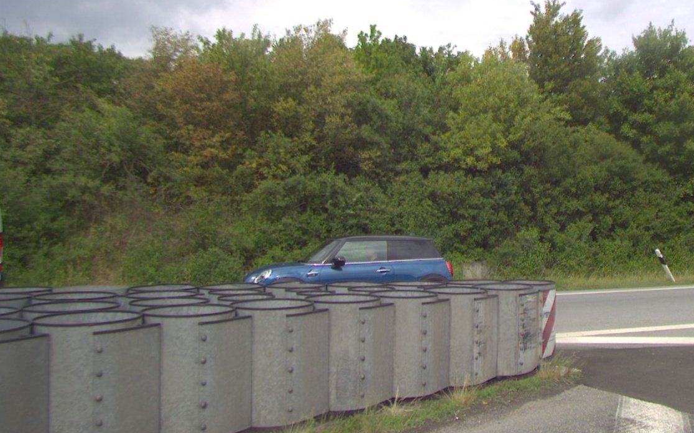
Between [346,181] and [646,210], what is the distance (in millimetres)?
10535

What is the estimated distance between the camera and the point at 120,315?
4366 mm

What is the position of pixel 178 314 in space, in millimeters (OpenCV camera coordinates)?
(-1192, 675, 4633)

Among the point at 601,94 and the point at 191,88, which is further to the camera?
the point at 601,94

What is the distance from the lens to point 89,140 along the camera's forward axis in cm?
1937

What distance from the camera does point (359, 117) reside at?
65.5 ft

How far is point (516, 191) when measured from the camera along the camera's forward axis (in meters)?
19.9

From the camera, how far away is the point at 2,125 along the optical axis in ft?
66.0

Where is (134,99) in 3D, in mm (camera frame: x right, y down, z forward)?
(-6975, -3753, 21794)

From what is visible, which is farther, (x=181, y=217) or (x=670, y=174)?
(x=670, y=174)

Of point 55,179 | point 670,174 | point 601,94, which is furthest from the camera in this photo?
point 601,94

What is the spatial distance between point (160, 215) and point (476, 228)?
32.1 feet

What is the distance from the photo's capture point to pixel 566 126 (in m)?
22.0

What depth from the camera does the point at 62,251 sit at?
1770cm

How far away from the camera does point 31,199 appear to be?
57.5 ft

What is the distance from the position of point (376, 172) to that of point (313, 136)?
7.68 feet

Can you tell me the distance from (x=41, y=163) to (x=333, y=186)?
8818mm

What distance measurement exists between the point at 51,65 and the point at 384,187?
1113 centimetres

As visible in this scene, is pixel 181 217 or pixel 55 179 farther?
pixel 181 217

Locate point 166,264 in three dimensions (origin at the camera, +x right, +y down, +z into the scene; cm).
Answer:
(-459, 119, 1672)

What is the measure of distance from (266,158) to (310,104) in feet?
7.14

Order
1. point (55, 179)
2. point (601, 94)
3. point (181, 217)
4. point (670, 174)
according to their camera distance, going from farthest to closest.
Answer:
point (601, 94) → point (670, 174) → point (181, 217) → point (55, 179)

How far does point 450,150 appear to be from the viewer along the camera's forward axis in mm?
20387
